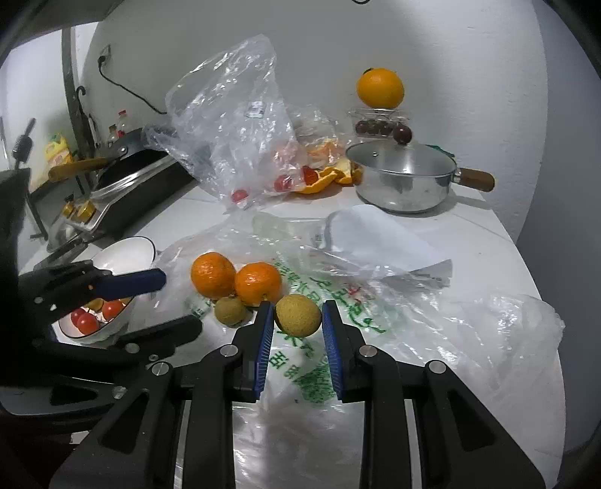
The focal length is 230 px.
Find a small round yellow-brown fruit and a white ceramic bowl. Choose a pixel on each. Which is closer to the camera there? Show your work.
Small round yellow-brown fruit: at (299, 315), depth ≈ 11.2 cm
White ceramic bowl: at (128, 252), depth ≈ 27.1 cm
Depths: 11.2 < 27.1
Closer: small round yellow-brown fruit
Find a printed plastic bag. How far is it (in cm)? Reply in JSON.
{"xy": [376, 301], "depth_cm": 17.0}
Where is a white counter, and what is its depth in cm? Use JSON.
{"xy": [485, 241], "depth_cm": 22.2}
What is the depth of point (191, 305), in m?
0.200
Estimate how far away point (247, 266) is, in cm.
19.2
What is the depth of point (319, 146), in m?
0.387
